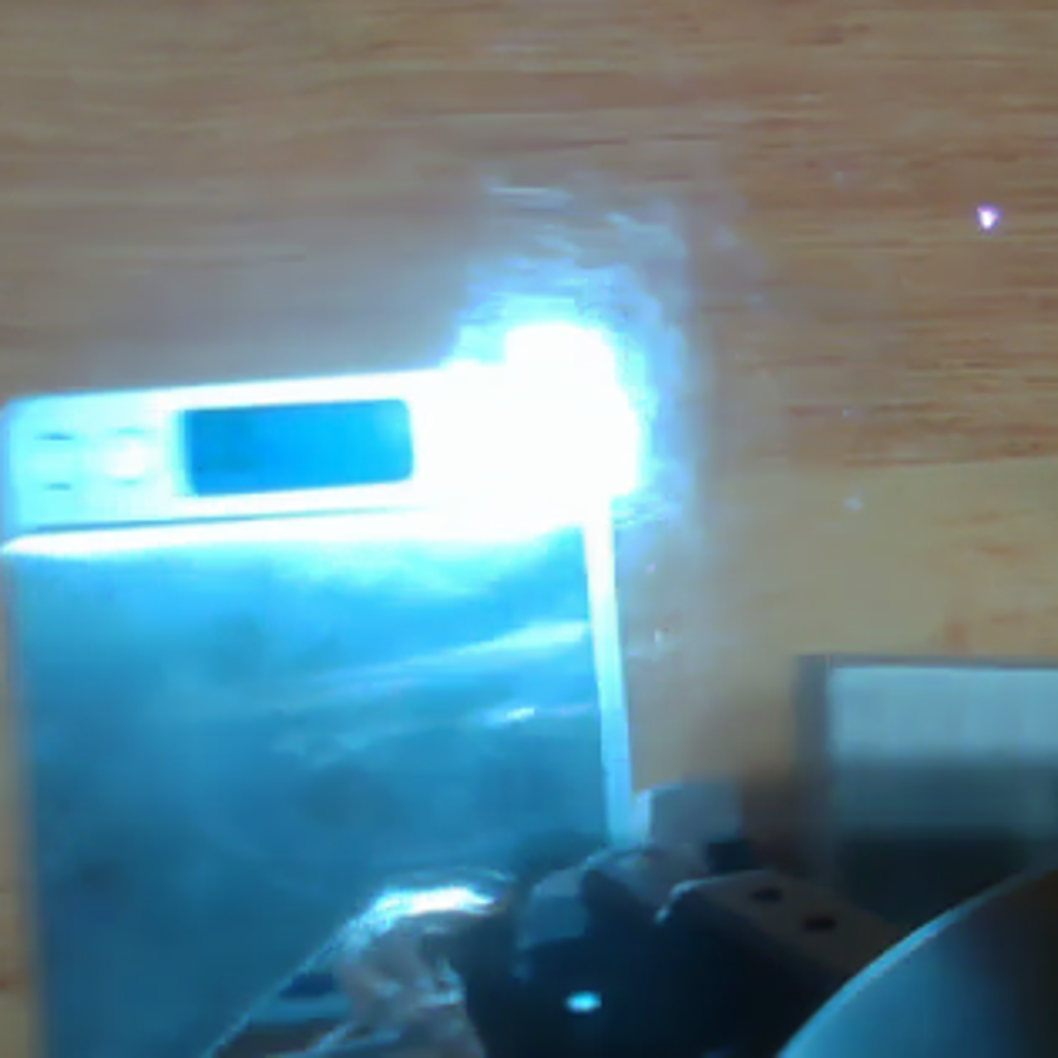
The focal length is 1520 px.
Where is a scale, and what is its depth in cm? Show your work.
Position in the image: (310, 552)
Edge pixels: (19, 725), (621, 668)
Span in the image = sqrt((621 - 19)**2 + (725 - 668)**2) = 605 px
Actual span ~ 10.5 cm
Distance from the camera = focal length * actual span / span in the image = 1520 * 10.5 / 605 = 26.4 cm
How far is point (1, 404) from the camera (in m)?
0.282
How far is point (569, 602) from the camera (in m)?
0.268
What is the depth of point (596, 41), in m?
0.288
